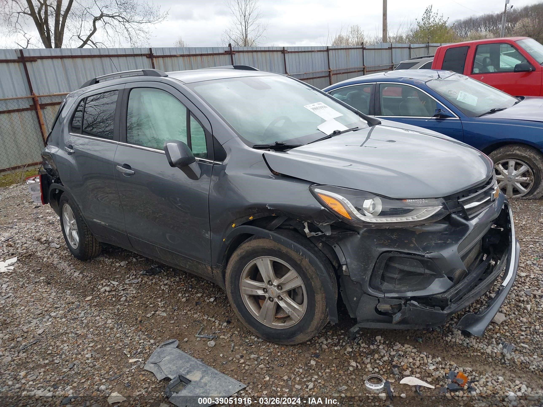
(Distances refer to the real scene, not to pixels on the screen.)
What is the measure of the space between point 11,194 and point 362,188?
815cm

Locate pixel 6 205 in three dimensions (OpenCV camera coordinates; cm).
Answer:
(-474, 4, 744)

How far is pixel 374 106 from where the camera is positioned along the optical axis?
6070mm

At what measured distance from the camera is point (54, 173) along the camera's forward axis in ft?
14.7

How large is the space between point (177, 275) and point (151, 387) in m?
1.57

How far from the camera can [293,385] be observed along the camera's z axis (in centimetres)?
251

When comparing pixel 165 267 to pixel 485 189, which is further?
pixel 165 267

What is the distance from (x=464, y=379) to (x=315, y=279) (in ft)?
3.36

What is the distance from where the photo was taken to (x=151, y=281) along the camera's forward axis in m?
4.04

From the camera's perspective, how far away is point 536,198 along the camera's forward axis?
516 cm

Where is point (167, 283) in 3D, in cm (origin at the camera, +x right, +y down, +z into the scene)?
(-99, 76, 397)

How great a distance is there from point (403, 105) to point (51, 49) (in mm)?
9026

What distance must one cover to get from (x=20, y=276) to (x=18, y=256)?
0.65 meters

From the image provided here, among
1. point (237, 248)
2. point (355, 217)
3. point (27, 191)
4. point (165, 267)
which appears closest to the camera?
point (355, 217)

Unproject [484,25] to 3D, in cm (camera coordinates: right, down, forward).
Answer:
(3578, -2981, 6969)

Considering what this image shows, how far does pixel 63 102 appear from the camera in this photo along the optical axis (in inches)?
177

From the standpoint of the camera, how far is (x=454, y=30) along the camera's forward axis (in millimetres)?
49594

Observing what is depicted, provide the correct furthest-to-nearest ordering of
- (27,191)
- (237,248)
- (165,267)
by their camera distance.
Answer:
1. (27,191)
2. (165,267)
3. (237,248)

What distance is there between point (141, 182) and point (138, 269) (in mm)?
1375

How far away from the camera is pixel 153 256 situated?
3.58 meters

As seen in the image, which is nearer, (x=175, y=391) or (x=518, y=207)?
(x=175, y=391)

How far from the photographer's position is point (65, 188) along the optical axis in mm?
4289

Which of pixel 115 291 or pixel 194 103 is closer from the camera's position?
pixel 194 103
